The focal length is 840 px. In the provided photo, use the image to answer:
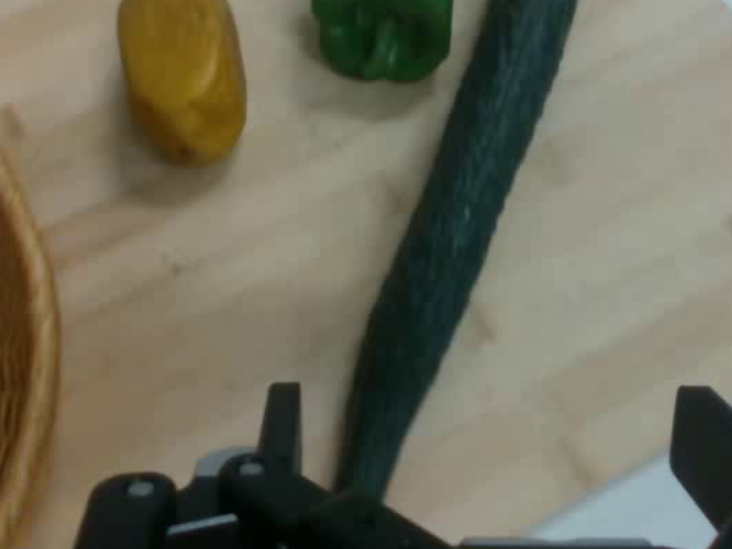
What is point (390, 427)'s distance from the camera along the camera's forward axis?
336 millimetres

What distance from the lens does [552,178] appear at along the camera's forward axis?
15.34 inches

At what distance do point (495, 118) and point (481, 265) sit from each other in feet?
0.206

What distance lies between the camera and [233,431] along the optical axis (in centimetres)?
34.9

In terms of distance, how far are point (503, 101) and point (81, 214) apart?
0.646ft

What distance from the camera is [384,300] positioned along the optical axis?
346 mm

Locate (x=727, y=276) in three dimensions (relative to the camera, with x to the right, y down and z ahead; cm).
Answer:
(15.7, 0.1, 37.3)

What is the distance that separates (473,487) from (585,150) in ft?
0.538

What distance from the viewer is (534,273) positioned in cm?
37.4

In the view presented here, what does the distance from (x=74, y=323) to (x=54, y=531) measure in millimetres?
86

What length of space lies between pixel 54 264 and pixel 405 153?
168 mm

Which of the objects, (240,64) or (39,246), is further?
(240,64)

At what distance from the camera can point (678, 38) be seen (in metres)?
0.415

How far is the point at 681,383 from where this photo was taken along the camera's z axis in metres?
0.357

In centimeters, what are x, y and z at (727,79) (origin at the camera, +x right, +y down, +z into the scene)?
(17.2, -9.3, 40.7)

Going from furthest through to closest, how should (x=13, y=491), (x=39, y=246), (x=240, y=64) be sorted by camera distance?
(x=240, y=64) → (x=39, y=246) → (x=13, y=491)

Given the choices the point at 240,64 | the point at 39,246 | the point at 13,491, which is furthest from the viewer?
the point at 240,64

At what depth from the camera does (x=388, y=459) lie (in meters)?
0.335

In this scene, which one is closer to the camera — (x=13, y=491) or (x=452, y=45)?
(x=13, y=491)

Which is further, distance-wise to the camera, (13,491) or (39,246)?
(39,246)

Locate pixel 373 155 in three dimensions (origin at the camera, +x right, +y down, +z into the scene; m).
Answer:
(0.004, -0.056, 0.394)

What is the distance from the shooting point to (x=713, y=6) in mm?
421

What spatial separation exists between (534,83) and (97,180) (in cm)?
20.3
